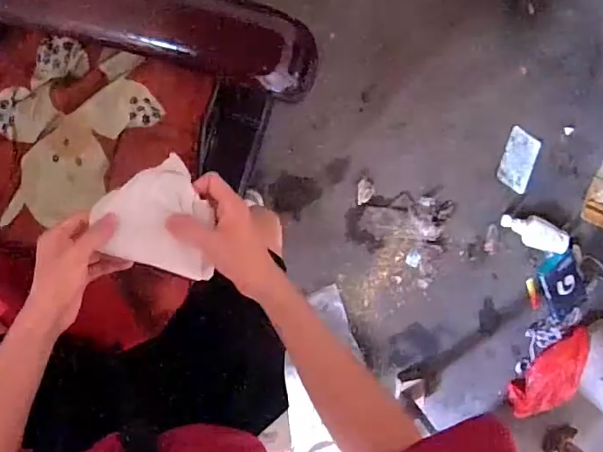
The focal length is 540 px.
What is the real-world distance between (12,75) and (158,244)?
473 mm

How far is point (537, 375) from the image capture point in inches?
54.21

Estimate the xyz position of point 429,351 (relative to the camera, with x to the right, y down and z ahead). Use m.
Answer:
(0.344, 0.311, 1.340)

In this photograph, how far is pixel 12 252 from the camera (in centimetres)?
80.2

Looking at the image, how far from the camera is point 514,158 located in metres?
1.321

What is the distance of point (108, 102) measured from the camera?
770 millimetres

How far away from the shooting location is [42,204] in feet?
2.681

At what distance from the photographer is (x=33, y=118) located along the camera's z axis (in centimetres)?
78.6

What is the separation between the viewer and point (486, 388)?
137.6 cm

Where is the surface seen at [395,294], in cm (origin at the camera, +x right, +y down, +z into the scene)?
(23.9, 16.5, 132.3)

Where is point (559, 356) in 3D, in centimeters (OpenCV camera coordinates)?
(76.8, 34.4, 138.8)

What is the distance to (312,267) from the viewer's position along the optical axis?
128.0 centimetres

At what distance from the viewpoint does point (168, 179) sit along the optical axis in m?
0.538
